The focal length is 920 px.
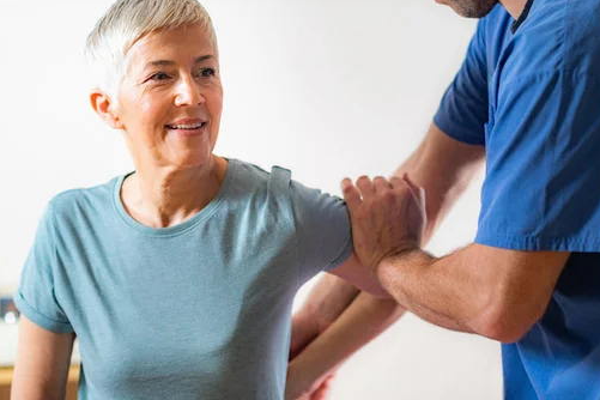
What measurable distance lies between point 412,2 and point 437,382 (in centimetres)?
136

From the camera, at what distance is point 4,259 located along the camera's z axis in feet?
10.0

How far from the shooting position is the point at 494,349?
3.34 m

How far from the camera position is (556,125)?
1.25 meters

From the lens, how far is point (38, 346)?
61.0 inches

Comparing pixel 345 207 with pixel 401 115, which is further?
pixel 401 115

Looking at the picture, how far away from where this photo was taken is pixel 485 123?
5.52 feet

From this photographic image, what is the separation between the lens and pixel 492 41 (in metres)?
1.67

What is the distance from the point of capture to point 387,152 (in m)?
3.24

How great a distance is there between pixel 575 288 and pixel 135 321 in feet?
2.29

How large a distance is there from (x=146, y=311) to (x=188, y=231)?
0.15m

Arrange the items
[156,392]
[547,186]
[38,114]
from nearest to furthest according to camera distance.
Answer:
[547,186]
[156,392]
[38,114]

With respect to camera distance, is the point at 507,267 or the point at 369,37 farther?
the point at 369,37

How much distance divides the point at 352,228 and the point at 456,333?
1.82m

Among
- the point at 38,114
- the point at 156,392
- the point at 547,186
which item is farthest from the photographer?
the point at 38,114

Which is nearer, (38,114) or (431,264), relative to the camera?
(431,264)

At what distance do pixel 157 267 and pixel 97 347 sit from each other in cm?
16

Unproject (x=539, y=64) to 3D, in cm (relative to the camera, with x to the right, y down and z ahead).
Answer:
(33, -19, 126)

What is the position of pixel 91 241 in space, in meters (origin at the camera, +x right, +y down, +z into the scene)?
(-0.35, 0.07, 1.54)

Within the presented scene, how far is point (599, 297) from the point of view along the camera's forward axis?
136cm

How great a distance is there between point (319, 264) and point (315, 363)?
0.94 ft

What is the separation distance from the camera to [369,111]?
3222 millimetres

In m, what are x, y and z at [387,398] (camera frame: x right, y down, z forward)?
(0.32, 0.72, 3.30)
